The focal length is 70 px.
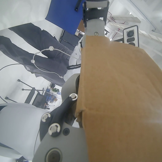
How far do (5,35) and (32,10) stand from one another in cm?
110.9

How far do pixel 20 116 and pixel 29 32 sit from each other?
0.83m

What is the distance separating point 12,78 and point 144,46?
7746 millimetres

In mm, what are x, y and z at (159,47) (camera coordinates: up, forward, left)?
(2235, 4366, -5239)

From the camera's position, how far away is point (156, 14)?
3.89m

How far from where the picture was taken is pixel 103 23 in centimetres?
14.6

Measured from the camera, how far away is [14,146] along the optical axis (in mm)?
245

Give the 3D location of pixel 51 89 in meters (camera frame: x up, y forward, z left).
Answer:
(-0.662, 5.967, 2.359)

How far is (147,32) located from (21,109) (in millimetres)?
7614

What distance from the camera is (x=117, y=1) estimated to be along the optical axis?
4.89 meters

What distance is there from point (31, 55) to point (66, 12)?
519 millimetres

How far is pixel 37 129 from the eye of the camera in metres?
0.30

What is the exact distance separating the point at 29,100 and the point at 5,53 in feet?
5.19

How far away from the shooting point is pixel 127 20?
216.54 inches

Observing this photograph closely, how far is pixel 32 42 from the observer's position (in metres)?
0.77

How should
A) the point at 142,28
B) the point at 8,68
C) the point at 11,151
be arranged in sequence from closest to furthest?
the point at 11,151
the point at 8,68
the point at 142,28

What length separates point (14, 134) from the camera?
259 millimetres

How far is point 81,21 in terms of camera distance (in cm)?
61.8

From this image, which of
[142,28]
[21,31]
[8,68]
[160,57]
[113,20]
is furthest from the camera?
[113,20]

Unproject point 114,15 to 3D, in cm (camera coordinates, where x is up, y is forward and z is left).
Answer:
(533.3, 561.2, -274.7)

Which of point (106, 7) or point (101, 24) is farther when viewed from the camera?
point (101, 24)

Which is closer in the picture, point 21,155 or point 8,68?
point 21,155
